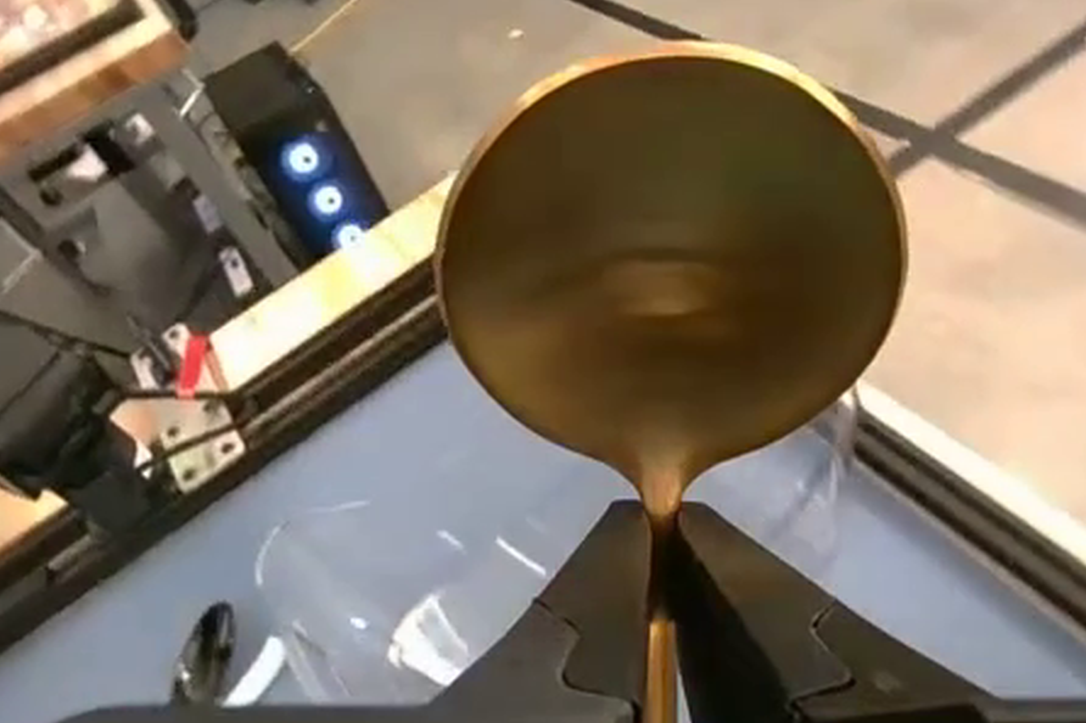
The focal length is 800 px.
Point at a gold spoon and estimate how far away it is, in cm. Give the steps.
Location: (670, 244)
Edge pixels: (508, 412), (833, 100)
Size in the image = sqrt((833 - 508)^2 + (412 - 100)^2) = 451 px
Real size ≈ 5.8 cm
Distance = focal length * real size / size in the image = 800 * 5.8 / 451 = 10.3 cm
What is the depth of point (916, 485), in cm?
40.7
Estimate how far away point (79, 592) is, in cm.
53.1
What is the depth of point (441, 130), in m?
2.503
